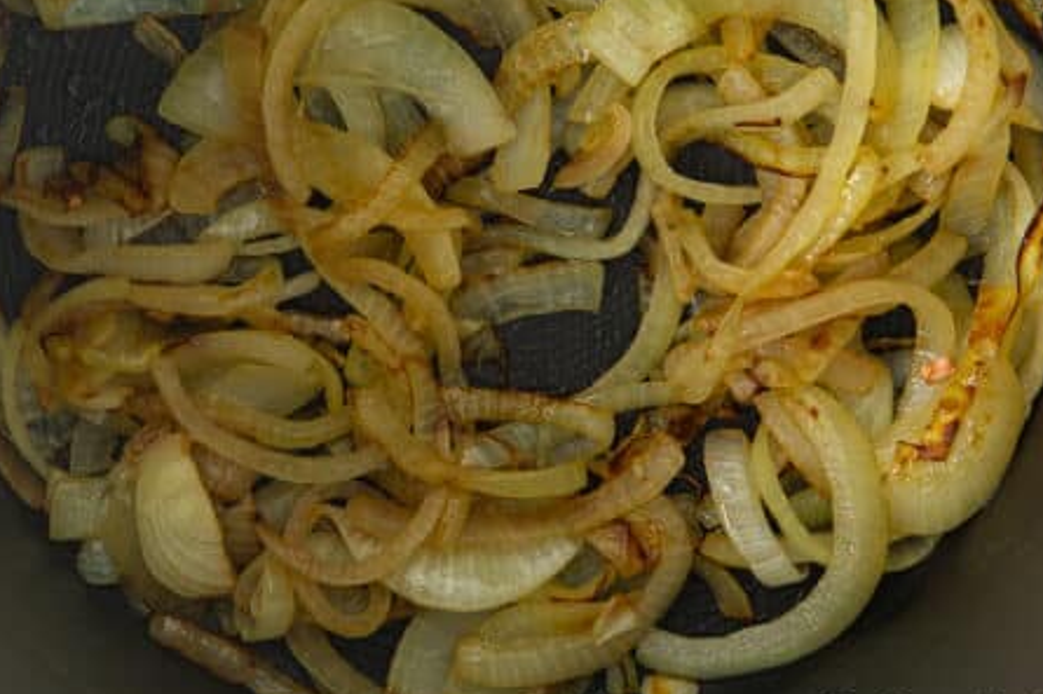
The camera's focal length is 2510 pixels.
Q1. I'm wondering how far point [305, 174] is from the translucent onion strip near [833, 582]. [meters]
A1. 0.125

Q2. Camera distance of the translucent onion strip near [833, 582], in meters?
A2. 0.468

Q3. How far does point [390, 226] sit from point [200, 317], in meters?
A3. 0.041

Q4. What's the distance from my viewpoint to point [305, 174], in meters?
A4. 0.476

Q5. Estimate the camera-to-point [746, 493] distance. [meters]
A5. 0.473

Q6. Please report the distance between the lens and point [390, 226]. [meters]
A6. 0.478

